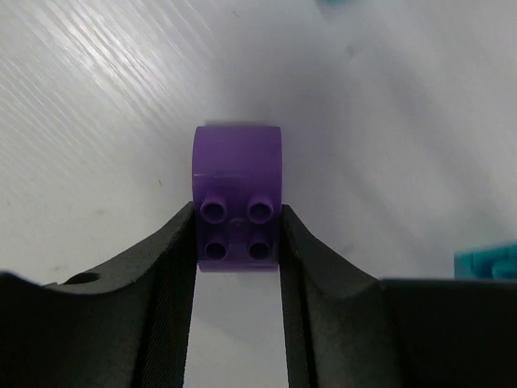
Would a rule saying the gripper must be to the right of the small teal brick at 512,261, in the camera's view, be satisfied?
no
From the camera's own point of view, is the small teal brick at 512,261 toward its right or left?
right
